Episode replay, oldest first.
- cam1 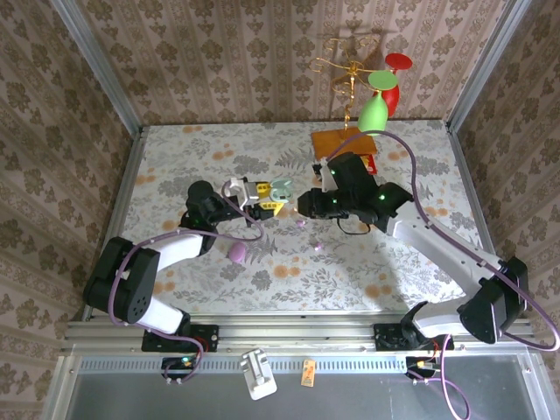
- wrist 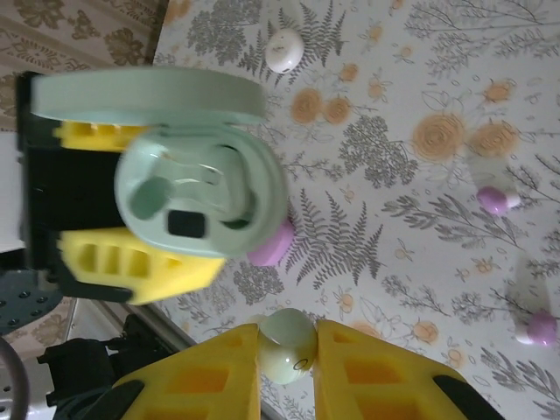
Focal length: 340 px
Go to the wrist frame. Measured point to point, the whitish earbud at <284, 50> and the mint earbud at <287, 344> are 36.2 centimetres apart.
